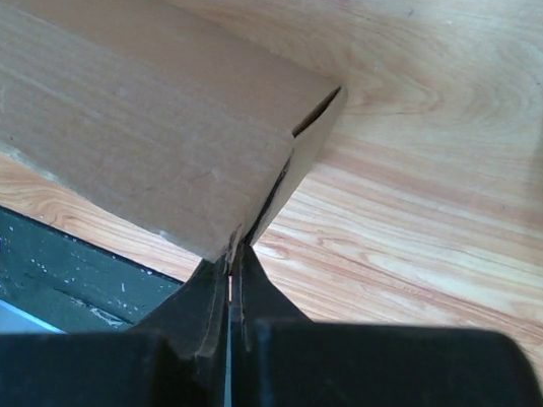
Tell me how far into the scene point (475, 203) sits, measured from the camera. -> 8.3 in
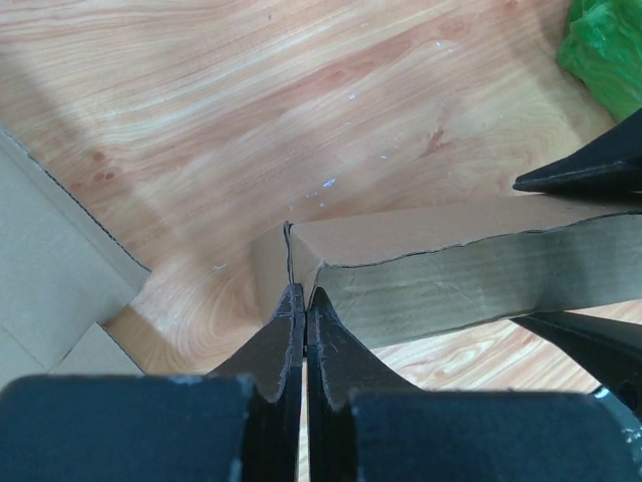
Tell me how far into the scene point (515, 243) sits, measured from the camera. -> 6.8 in
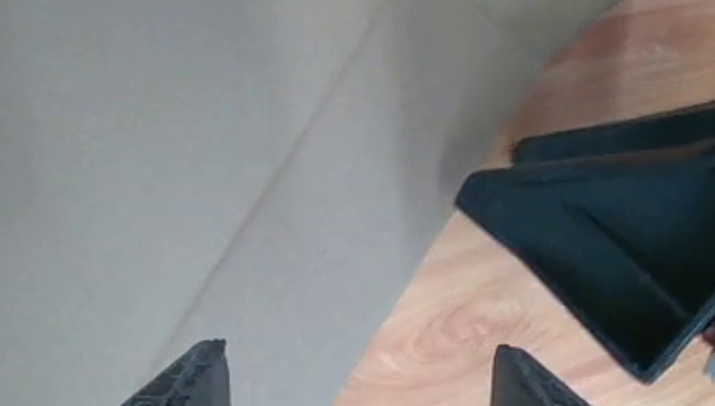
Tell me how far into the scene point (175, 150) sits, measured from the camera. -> 9.9 in
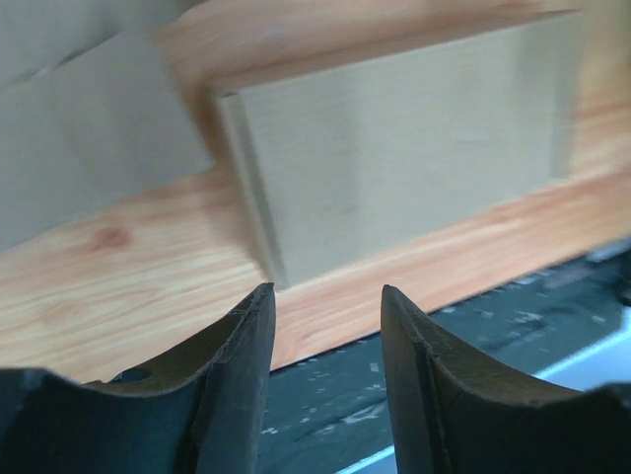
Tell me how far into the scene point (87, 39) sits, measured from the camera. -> 6.9 in
